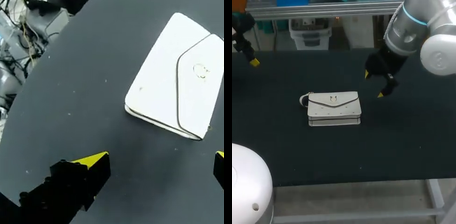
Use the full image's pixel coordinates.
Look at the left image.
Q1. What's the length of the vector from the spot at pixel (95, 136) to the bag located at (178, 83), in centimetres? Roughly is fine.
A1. 16 centimetres

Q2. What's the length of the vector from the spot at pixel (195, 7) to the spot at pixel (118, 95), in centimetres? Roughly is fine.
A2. 32 centimetres

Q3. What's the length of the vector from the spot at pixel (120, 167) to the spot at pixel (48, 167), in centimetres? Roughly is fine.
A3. 14 centimetres

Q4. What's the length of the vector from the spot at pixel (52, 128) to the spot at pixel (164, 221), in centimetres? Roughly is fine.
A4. 26 centimetres

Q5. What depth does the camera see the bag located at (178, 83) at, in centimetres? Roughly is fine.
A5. 19 centimetres

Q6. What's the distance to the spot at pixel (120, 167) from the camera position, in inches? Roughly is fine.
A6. 9 inches

